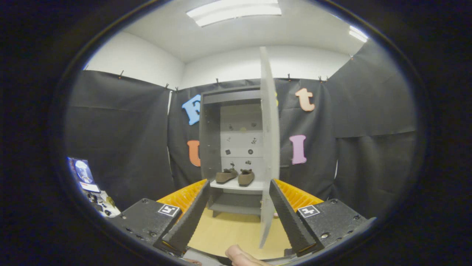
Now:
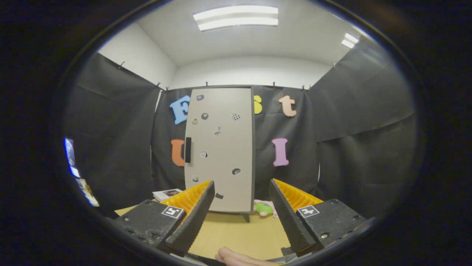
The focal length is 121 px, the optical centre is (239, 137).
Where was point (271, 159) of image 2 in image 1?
[289, 157]
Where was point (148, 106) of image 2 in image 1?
[160, 109]
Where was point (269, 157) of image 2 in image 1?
[286, 154]
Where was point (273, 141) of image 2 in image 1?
[291, 138]
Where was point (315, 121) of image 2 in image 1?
[333, 115]
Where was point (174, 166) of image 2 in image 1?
[193, 166]
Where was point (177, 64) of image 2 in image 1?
[185, 61]
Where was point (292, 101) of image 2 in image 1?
[310, 94]
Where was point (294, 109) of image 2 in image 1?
[311, 103]
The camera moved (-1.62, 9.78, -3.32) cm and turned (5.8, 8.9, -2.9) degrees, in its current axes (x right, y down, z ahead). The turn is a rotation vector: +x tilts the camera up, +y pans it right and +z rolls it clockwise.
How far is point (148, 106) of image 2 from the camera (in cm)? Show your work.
Match in image 1: (160, 109)
Lens distortion: too large to triangulate
Depth by eye ≈ 104.4 cm
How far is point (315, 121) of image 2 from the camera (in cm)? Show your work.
Match in image 1: (333, 115)
Lens distortion: too large to triangulate
Depth by eye ≈ 113.5 cm
